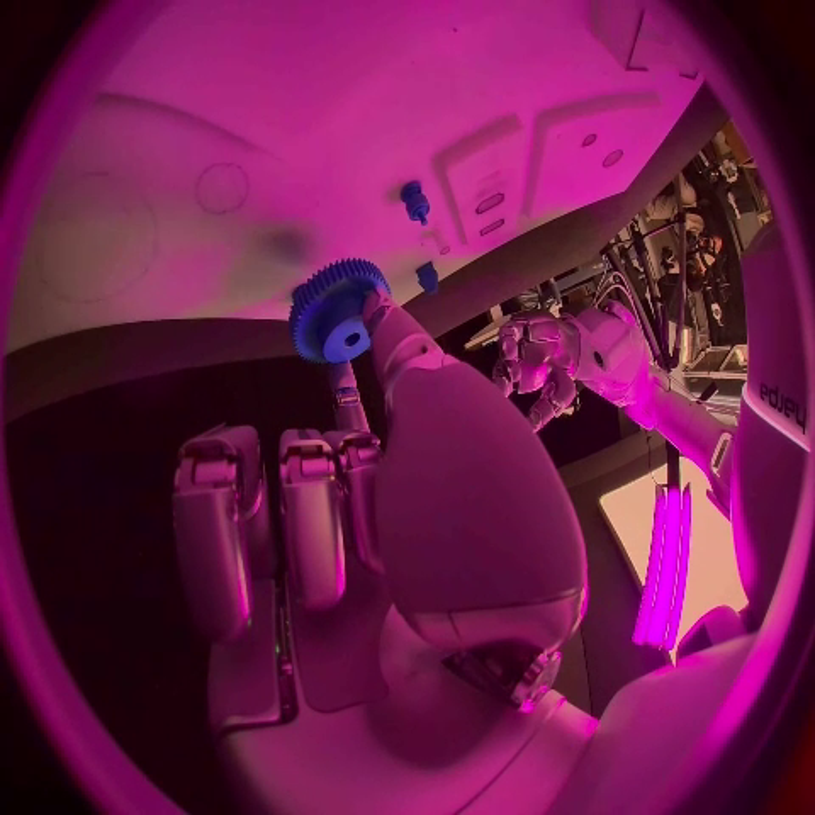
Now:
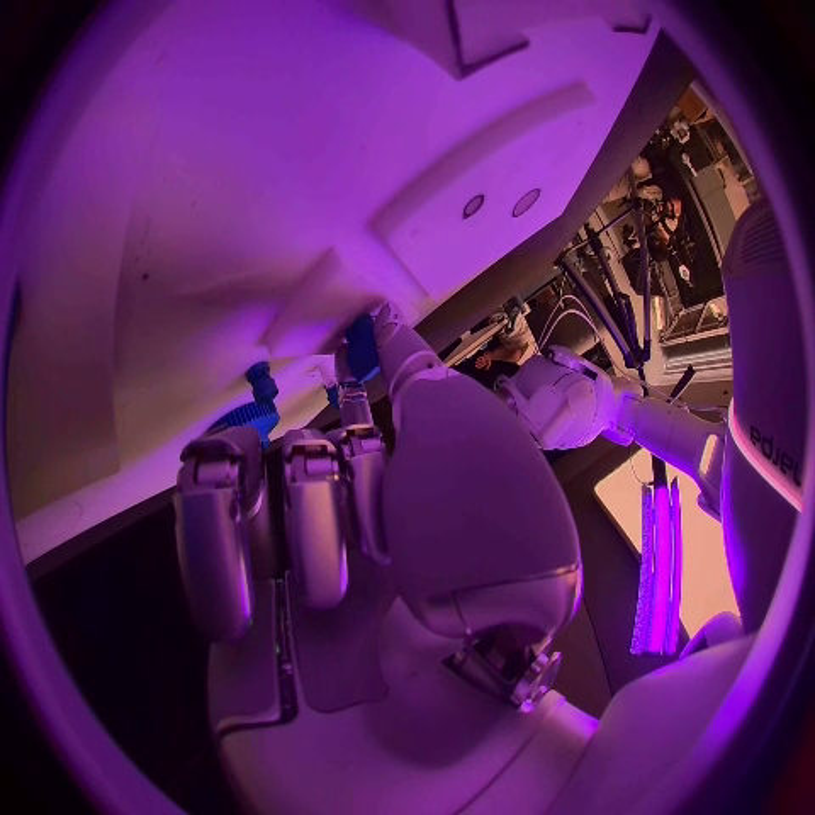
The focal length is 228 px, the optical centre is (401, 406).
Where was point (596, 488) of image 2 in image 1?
[602, 500]
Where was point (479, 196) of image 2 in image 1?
[590, 137]
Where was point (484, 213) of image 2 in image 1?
[587, 152]
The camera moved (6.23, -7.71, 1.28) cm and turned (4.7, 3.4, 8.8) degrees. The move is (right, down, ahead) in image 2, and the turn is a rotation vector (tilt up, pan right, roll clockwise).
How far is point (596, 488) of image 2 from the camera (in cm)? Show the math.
Match in image 1: (602, 500)
Lens distortion: too large to triangulate
Estimated depth ≈ 180.1 cm
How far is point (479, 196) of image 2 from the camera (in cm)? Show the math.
Match in image 1: (590, 137)
Lens distortion: too large to triangulate
Estimated depth ≈ 8.5 cm
